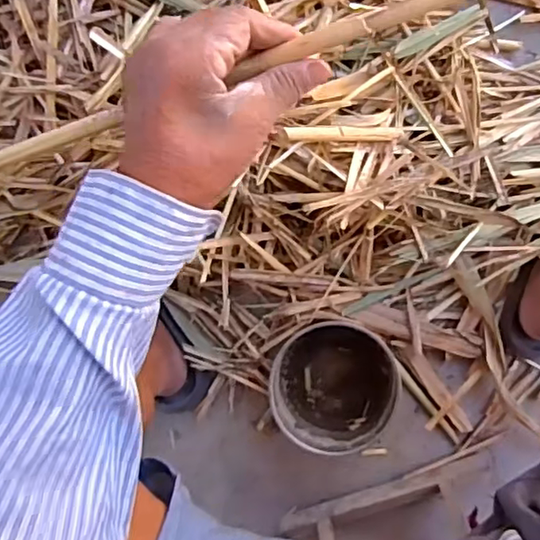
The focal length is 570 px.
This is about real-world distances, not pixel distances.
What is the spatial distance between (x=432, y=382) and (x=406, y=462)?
11.1cm

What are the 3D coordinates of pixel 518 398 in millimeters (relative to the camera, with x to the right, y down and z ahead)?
(344, 175, 762)

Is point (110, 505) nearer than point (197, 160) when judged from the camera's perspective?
No

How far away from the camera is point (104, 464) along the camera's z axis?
0.32 m

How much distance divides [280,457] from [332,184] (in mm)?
392

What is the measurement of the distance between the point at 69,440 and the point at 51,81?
51.7 centimetres

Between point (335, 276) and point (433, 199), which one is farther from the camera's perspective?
point (335, 276)

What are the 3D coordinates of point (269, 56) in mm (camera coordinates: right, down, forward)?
(0, -119, 306)

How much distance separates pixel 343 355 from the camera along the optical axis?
0.78 metres

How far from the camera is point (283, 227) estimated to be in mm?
715

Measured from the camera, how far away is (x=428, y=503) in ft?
2.58

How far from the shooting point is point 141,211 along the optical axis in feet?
0.95

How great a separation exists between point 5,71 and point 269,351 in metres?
0.48

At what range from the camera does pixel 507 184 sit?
2.306 feet

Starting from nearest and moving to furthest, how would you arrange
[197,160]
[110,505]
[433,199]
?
[197,160]
[110,505]
[433,199]

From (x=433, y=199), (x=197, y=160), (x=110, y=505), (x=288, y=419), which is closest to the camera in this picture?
(x=197, y=160)

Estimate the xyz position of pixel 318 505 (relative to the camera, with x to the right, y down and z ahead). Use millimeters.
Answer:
(73, 309, 808)

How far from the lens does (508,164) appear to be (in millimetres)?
714

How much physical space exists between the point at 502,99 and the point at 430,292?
0.29 meters

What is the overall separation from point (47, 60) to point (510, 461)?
2.582 feet

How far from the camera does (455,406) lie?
0.78 meters

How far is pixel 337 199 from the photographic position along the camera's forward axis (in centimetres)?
63.2

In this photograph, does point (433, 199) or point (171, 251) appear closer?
point (171, 251)
